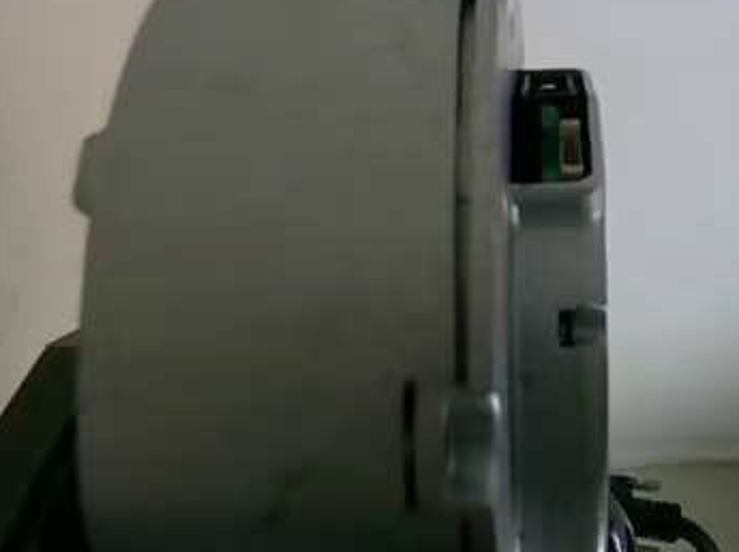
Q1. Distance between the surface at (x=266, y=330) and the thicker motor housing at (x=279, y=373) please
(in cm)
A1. It's about 0.3 centimeters.

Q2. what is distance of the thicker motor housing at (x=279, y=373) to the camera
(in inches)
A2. Roughly 2.4 inches from the viewpoint.

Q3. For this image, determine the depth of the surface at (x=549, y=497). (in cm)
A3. About 7.4 centimeters from the camera.

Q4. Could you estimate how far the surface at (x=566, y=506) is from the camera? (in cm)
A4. Approximately 7.4 centimeters.

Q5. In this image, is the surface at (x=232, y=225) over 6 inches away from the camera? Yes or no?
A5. no

